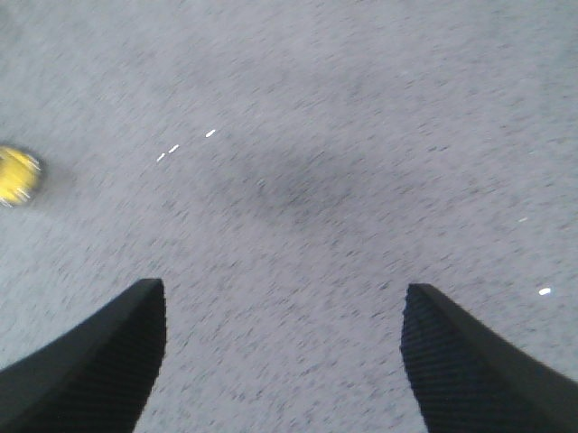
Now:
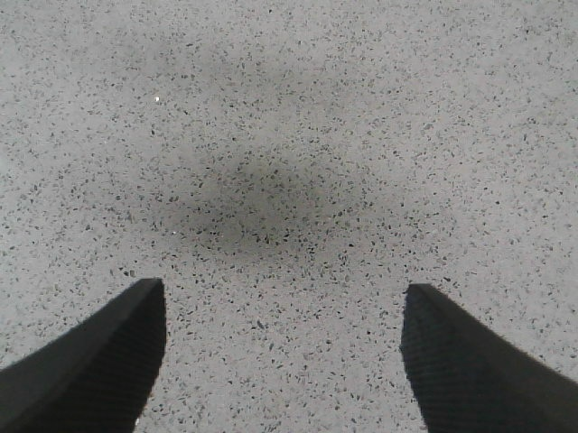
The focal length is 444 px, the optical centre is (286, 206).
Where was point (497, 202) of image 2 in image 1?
hidden
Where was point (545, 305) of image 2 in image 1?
out of view
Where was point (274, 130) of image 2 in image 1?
[247, 293]
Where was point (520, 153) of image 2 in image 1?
hidden
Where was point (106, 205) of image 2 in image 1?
hidden
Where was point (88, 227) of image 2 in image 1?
hidden
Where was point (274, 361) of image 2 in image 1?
out of view
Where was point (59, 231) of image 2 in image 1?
hidden
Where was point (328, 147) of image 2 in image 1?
[294, 309]
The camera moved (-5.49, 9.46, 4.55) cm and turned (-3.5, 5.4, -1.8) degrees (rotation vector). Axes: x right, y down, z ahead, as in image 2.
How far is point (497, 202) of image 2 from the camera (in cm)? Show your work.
Match in image 1: hidden, so can't triangulate
Estimated depth ≈ 27.9 cm
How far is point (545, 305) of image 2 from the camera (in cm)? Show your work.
Match in image 1: out of view, so can't triangulate
Estimated depth ≈ 26.1 cm
